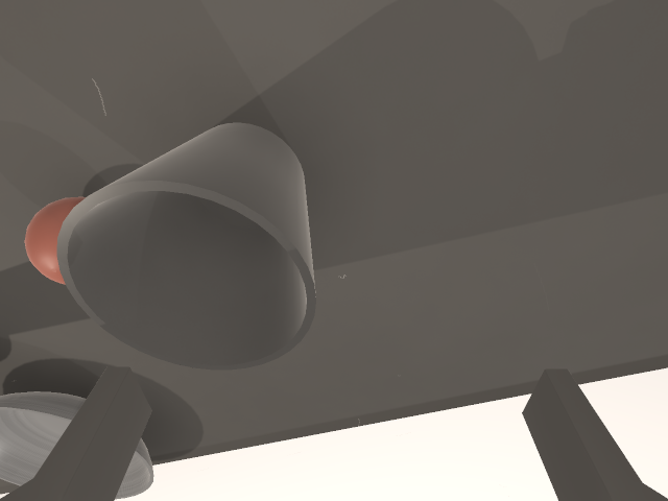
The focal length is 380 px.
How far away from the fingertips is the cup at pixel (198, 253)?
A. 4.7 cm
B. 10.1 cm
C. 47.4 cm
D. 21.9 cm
B. 10.1 cm
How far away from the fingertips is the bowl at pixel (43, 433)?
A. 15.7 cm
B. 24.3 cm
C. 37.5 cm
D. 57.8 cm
C. 37.5 cm
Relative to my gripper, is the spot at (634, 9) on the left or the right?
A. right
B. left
A. right
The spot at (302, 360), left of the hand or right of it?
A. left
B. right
A. left
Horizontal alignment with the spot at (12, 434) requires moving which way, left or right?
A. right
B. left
B. left
